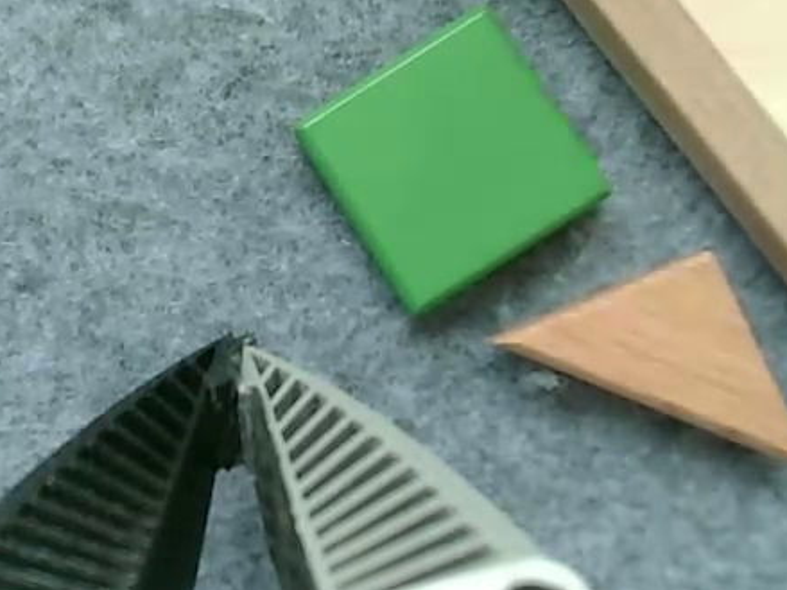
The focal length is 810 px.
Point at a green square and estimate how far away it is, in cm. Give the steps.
Location: (454, 158)
Edges: (352, 225), (549, 97)
Size in the image = √((549 − 352)² + (225 − 97)²) = 235 px
Actual size ≈ 3.5 cm
Distance from the camera = focal length × actual size / size in the image = 810 × 3.5 / 235 = 12.1 cm
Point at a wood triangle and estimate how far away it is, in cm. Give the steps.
Location: (657, 354)
Edges: (650, 406), (711, 254)
Size in the image = √((711 − 650)² + (406 − 254)²) = 164 px
Actual size ≈ 2.4 cm
Distance from the camera = focal length × actual size / size in the image = 810 × 2.4 / 164 = 11.9 cm
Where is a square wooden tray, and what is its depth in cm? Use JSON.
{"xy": [657, 18], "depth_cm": 12.1}
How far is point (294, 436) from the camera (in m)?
0.102
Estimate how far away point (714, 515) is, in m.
0.125
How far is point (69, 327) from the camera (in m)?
0.136
